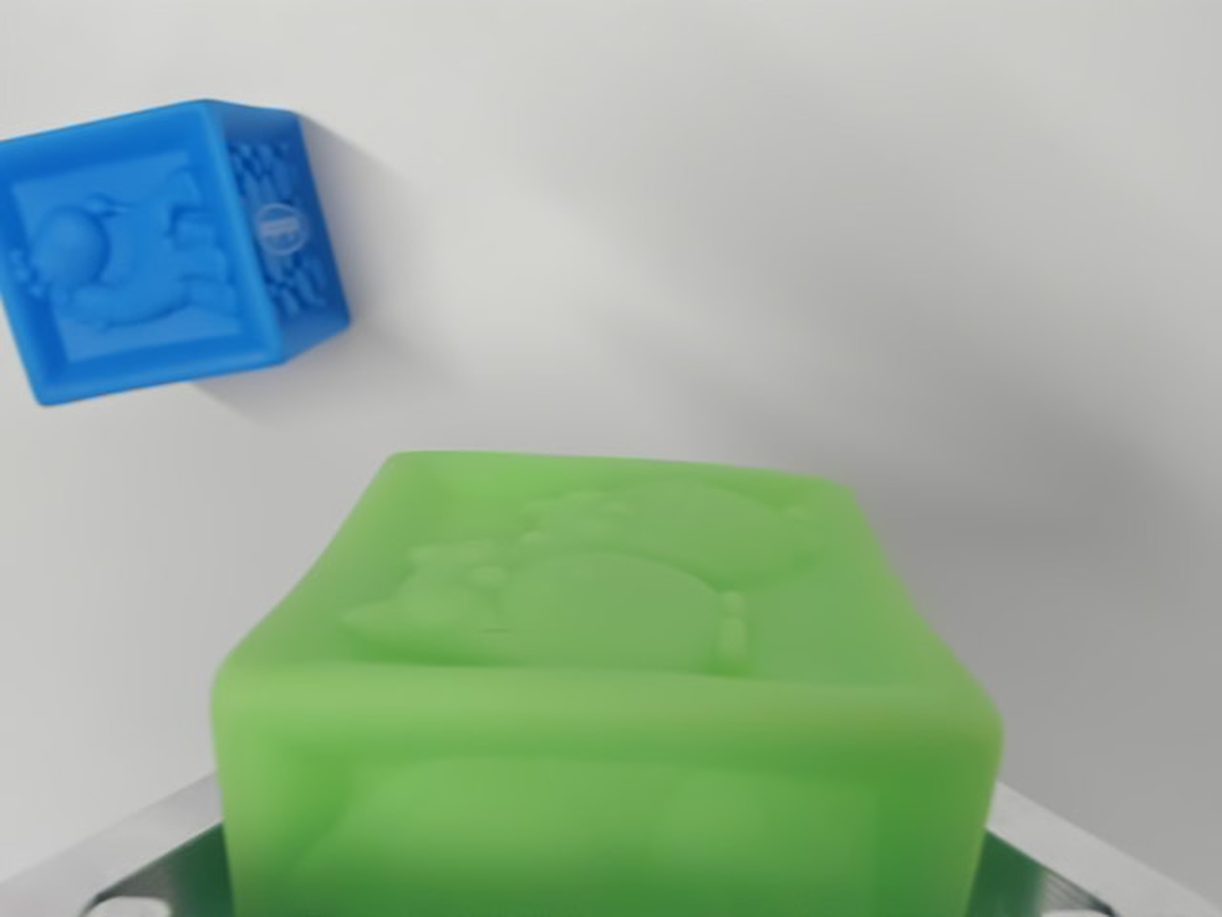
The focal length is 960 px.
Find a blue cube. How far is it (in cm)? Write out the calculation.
Location: (167, 256)
Edge pixels: (133, 113), (190, 378)
Span in pixels = √((190 - 133)² + (378 - 113)²) = 271 px
Actual span ≈ 5.3 cm
Distance from the camera = focal length · actual span / span in pixels = 960 · 5.3 / 271 = 18.8 cm
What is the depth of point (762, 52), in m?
0.235
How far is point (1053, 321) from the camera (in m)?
0.253
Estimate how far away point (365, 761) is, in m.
0.071
